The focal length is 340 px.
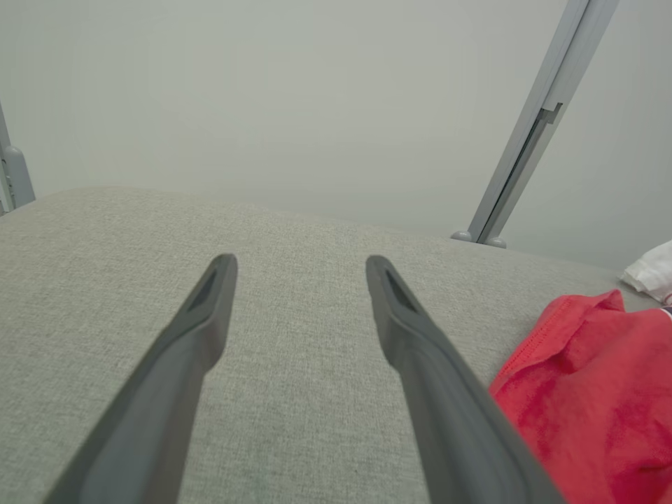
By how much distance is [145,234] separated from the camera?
0.290m

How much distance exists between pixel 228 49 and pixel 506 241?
62.7 centimetres

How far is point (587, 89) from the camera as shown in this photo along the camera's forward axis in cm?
55.1

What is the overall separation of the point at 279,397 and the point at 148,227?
0.212 metres

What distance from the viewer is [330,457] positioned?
6.44 inches

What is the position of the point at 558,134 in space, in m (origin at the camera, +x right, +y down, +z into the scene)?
(0.377, -0.198, 0.590)

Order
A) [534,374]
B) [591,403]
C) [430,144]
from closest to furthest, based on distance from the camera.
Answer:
[591,403] < [534,374] < [430,144]

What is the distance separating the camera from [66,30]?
1.744 feet

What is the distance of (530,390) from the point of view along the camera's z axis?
19.7cm

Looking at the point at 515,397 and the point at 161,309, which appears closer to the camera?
the point at 515,397

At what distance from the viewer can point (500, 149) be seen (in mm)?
610

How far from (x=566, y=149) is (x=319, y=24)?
46.6 centimetres

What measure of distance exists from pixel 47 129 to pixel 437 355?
859 mm

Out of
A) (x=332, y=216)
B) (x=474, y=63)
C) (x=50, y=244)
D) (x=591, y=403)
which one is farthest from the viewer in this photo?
(x=332, y=216)

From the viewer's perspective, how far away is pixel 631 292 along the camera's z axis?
362 mm

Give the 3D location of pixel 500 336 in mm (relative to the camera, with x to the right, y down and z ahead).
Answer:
(118, 61, 254)

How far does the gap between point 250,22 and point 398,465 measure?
0.609 metres

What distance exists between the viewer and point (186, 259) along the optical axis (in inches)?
10.56

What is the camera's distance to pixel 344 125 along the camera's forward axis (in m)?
0.601

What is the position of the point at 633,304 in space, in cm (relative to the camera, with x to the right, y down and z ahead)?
(28.2, 5.0, 33.5)

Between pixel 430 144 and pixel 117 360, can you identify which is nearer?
pixel 117 360

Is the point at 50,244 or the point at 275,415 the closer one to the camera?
the point at 275,415

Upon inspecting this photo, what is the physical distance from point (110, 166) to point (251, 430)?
27.67 inches
